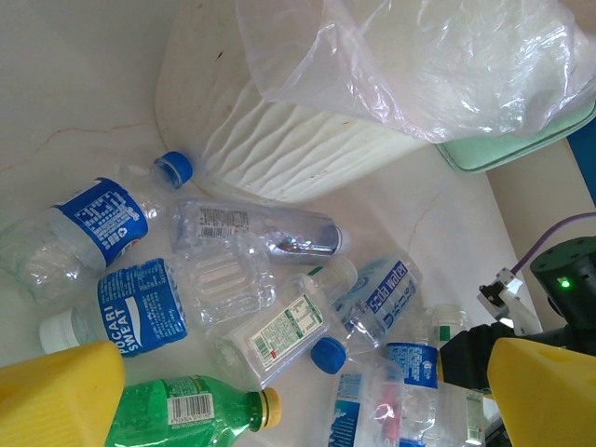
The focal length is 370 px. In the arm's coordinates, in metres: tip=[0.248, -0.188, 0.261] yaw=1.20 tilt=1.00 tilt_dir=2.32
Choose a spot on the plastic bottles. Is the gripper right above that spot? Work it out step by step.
Plastic bottles: at (278, 325)
Going straight down, the gripper lands at: (125, 374)
Offset right in the image ≈ 0.100 m
Offset up in the image ≈ 0.037 m
Image right, in the arm's axes = (cos(yaw), sin(yaw)) = (cos(1.20), sin(1.20)) = (0.362, 0.932)
Image up, in the arm's axes = (-sin(yaw), cos(yaw)) = (-0.932, 0.362)
Move = offset right × image right + offset up × image up = 0.100 × (0.362, 0.932) + 0.037 × (-0.932, 0.362) = (0.002, 0.107) m
New position = tip + move = (0.248, -0.188) + (0.002, 0.107) = (0.250, -0.081) m
Distance to move = √(0.002² + 0.107²) = 0.107 m
Lined up (within 0.02 m)? 0.107 ≥ 0.02, so no
